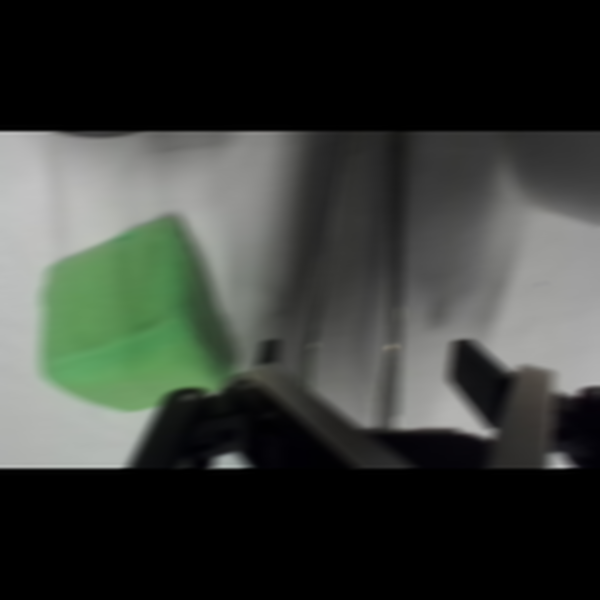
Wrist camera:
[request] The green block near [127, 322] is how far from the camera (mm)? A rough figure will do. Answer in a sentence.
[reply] The depth of the green block near [127, 322] is 156 mm.
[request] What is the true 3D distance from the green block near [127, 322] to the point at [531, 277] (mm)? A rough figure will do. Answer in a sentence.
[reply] In the real scene, the green block near [127, 322] and the point at [531, 277] are separated by 221 mm, point to point.
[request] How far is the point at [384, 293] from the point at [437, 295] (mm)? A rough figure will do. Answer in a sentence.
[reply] As the crow flies, the point at [384, 293] to the point at [437, 295] is 32 mm.
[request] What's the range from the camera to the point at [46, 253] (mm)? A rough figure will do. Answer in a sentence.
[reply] Along the camera's viewing axis, the point at [46, 253] is 186 mm out.
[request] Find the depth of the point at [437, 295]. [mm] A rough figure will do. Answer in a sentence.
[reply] The point at [437, 295] sits 191 mm from the camera.
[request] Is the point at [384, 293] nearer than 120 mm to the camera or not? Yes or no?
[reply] No
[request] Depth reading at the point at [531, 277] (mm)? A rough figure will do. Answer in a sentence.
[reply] As far as I can tell, the point at [531, 277] is 187 mm from the camera.
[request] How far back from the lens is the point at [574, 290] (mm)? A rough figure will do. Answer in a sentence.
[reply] The point at [574, 290] is at a depth of 189 mm.
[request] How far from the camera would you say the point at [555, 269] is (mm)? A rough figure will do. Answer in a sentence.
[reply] The z-distance from the camera to the point at [555, 269] is 186 mm.
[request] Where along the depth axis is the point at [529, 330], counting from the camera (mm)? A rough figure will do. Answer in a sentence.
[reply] The z-distance from the camera to the point at [529, 330] is 197 mm.
